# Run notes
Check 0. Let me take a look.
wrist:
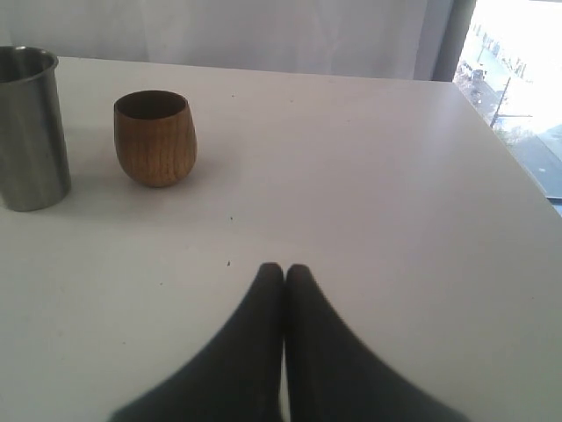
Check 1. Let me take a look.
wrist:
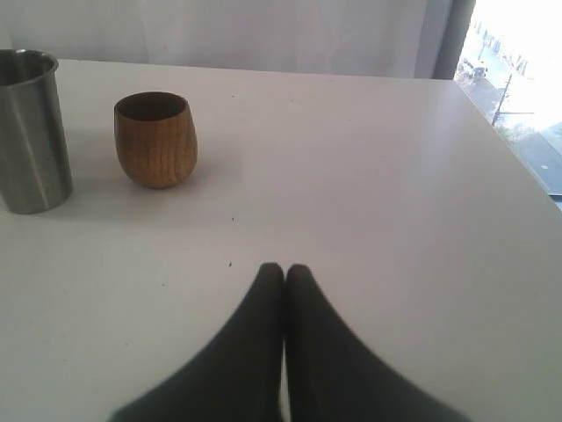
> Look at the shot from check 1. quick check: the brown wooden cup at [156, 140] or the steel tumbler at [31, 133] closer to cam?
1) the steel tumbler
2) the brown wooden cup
1)
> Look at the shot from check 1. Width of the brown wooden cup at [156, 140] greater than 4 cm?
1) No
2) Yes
2)
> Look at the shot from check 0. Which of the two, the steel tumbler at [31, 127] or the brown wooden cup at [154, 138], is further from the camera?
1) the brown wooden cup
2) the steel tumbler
1)
